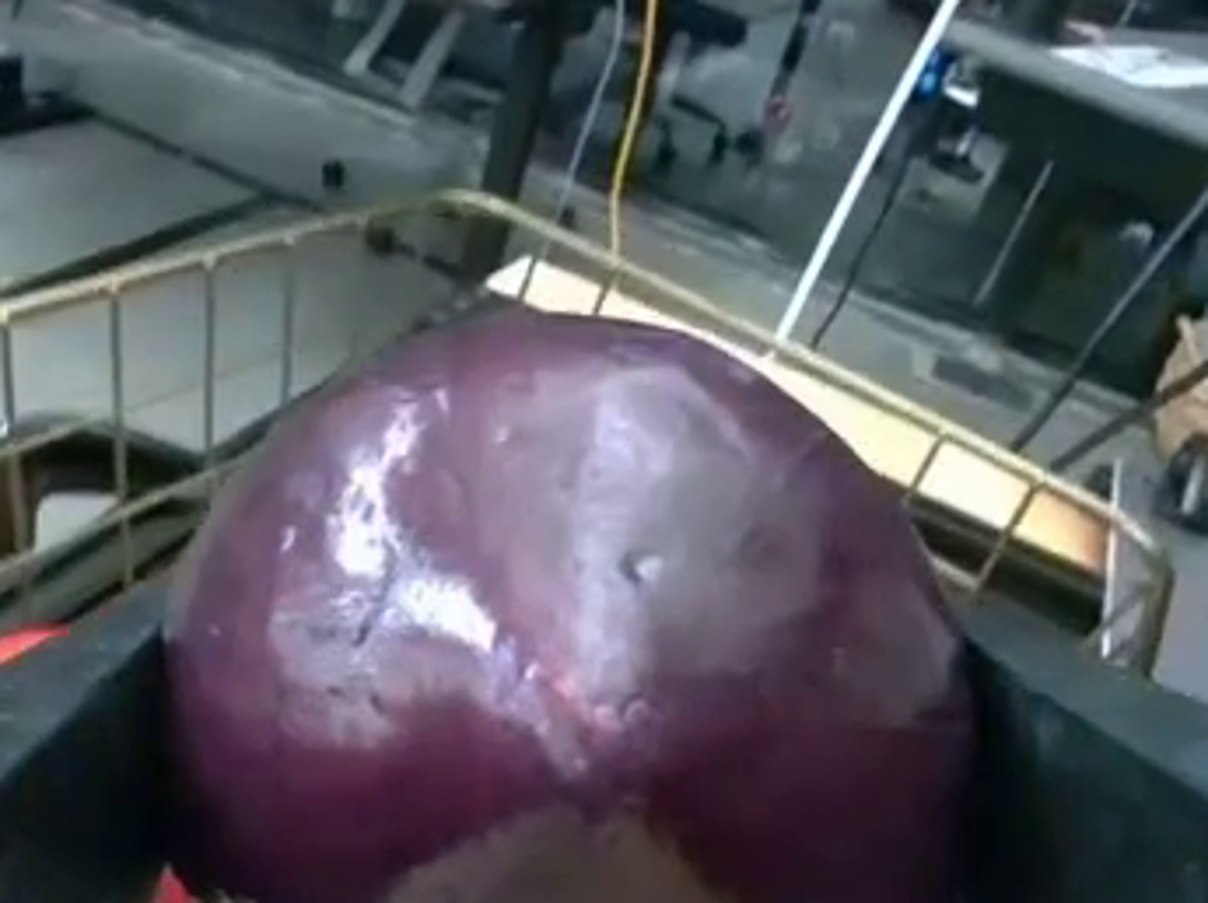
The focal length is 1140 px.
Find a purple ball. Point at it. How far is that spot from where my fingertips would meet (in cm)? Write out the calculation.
Where the fingertips would meet: at (549, 637), depth ≈ 11.0 cm
Purple ball: at (565, 656), depth ≈ 7.1 cm
Ahead = object depth - fingertip depth = 7.1 - 11.0 = -3.9 cm
Right of the fingertips ≈ -0.3 cm
Down from the fingertips ≈ -0.6 cm
Distance = √(ahead² + right² + down²) = √((-3.9)² + (-0.3)² + (-0.6)²) = 4.0 cm
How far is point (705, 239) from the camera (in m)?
3.03
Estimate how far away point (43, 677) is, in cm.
8.1
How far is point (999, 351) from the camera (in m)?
2.89
